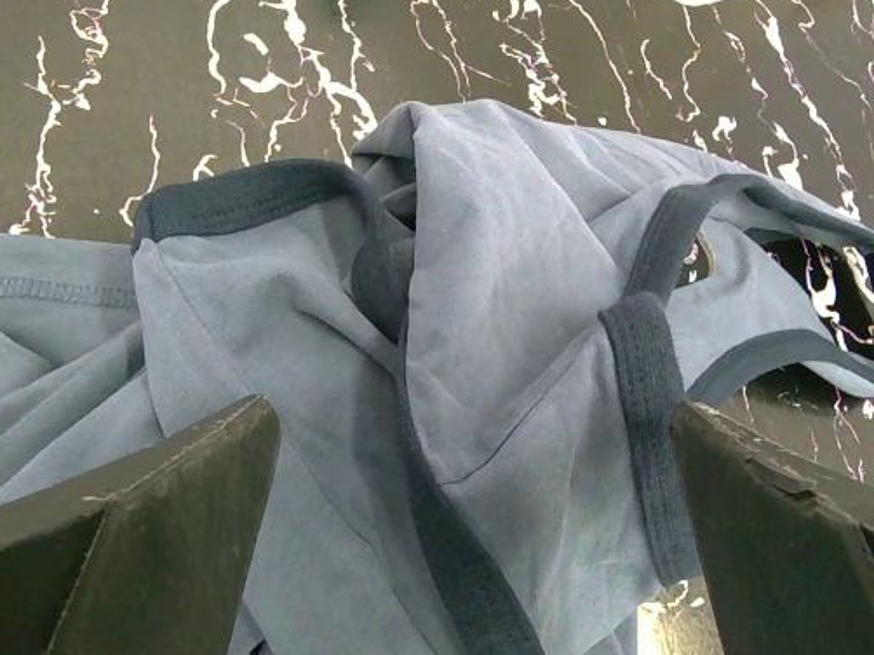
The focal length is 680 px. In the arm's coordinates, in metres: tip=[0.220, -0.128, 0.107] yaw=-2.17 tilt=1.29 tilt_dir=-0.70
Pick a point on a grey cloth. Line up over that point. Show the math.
Grey cloth: at (411, 302)
Spot straight below the gripper: (465, 427)
Gap right in the picture ≈ -0.013 m
Gap up in the picture ≈ 0.031 m
Picture right, in the arm's axes = (cos(yaw), sin(yaw)) = (cos(-2.17), sin(-2.17)) = (-0.564, -0.826)
Picture up, in the arm's axes = (-sin(yaw), cos(yaw)) = (0.826, -0.564)
Move = gap right × picture right + gap up × picture up = -0.013 × (-0.564, -0.826) + 0.031 × (0.826, -0.564) = (0.033, -0.007) m
Target = tip + move = (0.220, -0.128) + (0.033, -0.007) = (0.253, -0.135) m
Length of the move = √(0.033² + (-0.007)²) = 0.034 m
Lined up before the move (within 0.02 m)? 0.034 ≥ 0.02, so no
